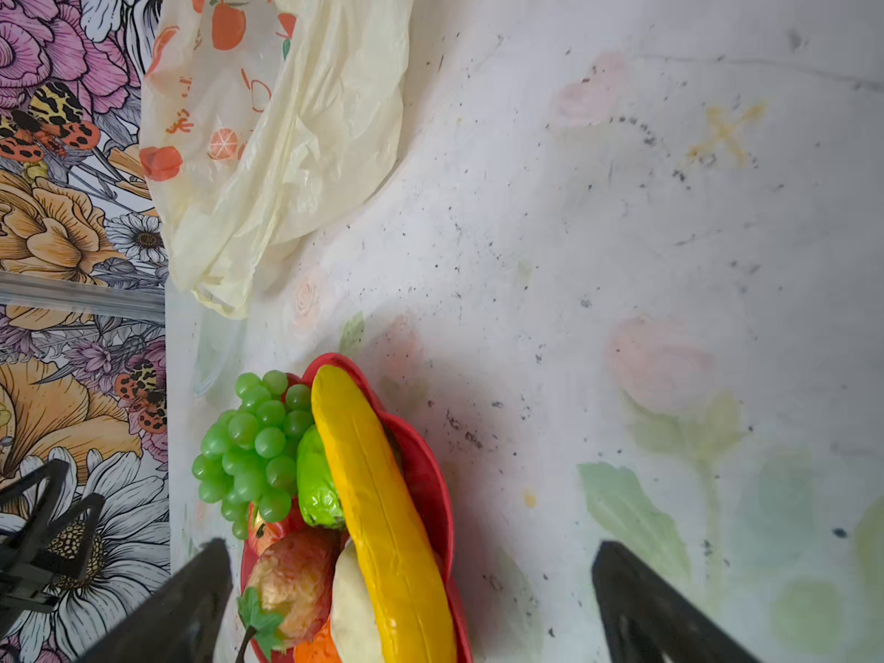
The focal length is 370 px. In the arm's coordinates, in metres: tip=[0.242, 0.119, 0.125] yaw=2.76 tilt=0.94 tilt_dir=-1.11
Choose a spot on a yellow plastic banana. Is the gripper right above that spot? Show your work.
Yellow plastic banana: at (403, 576)
Where the gripper would land: (584, 481)
Offset right in the picture ~ -0.051 m
Offset up in the picture ~ -0.032 m
Picture right, in the arm's axes = (cos(yaw), sin(yaw)) = (cos(2.76), sin(2.76)) = (-0.928, 0.372)
Picture up, in the arm's axes = (-sin(yaw), cos(yaw)) = (-0.372, -0.928)
Move = offset right * picture right + offset up * picture up = -0.051 * (-0.928, 0.372) + (-0.032) * (-0.372, -0.928) = (0.059, 0.011) m
Target = tip + move = (0.242, 0.119) + (0.059, 0.011) = (0.301, 0.130) m
Distance to move = sqrt(0.059**2 + 0.011**2) = 0.060 m
Lined up (within 0.02 m)? 0.060 >= 0.02, so no
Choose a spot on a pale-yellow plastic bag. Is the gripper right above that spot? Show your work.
Pale-yellow plastic bag: at (270, 139)
Where the gripper would land: (584, 481)
Offset right in the picture ~ -0.153 m
Offset up in the picture ~ 0.192 m
Picture right, in the arm's axes = (cos(yaw), sin(yaw)) = (cos(2.76), sin(2.76)) = (-0.928, 0.372)
Picture up, in the arm's axes = (-sin(yaw), cos(yaw)) = (-0.372, -0.928)
Move = offset right * picture right + offset up * picture up = -0.153 * (-0.928, 0.372) + 0.192 * (-0.372, -0.928) = (0.071, -0.235) m
Target = tip + move = (0.242, 0.119) + (0.071, -0.235) = (0.313, -0.116) m
Distance to move = sqrt(0.071**2 + (-0.235)**2) = 0.245 m
Lined up (within 0.02 m)? 0.245 >= 0.02, so no
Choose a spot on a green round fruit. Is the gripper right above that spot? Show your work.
Green round fruit: at (270, 440)
Where the gripper would land: (584, 481)
Offset right in the picture ~ -0.162 m
Offset up in the picture ~ 0.012 m
Picture right, in the arm's axes = (cos(yaw), sin(yaw)) = (cos(2.76), sin(2.76)) = (-0.928, 0.372)
Picture up, in the arm's axes = (-sin(yaw), cos(yaw)) = (-0.372, -0.928)
Move = offset right * picture right + offset up * picture up = -0.162 * (-0.928, 0.372) + 0.012 * (-0.372, -0.928) = (0.146, -0.071) m
Target = tip + move = (0.242, 0.119) + (0.146, -0.071) = (0.388, 0.048) m
Distance to move = sqrt(0.146**2 + (-0.071)**2) = 0.162 m
Lined up (within 0.02 m)? 0.162 >= 0.02, so no
